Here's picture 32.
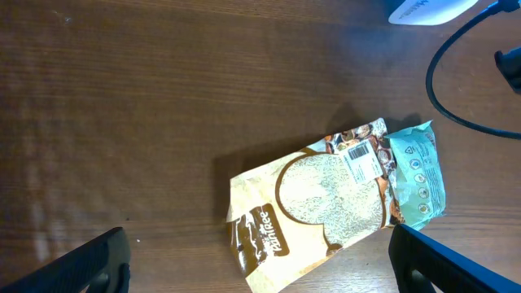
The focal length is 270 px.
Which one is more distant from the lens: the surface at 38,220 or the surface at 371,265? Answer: the surface at 371,265
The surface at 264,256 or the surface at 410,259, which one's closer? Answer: the surface at 410,259
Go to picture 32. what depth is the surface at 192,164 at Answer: about 12.5 inches
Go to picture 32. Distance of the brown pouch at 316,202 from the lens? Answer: about 12.9 inches
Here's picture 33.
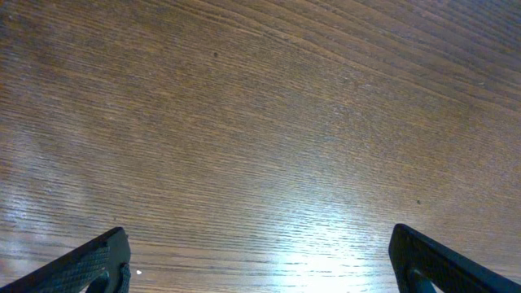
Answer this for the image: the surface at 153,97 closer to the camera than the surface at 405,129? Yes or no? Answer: yes
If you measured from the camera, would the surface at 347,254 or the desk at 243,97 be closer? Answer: the desk at 243,97
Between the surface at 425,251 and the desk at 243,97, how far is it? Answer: about 4.7 inches
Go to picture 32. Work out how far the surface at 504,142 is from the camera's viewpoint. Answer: about 15.2 inches
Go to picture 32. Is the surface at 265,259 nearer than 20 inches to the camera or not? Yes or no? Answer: yes
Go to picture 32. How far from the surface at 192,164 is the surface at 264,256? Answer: about 5.5 inches
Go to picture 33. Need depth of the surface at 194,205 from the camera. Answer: about 6.8 inches
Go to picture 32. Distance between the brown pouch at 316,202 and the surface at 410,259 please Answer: about 9.7 inches
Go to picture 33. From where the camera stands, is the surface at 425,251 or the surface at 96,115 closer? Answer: the surface at 425,251
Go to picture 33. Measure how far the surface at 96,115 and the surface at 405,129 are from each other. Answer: about 7.8 inches
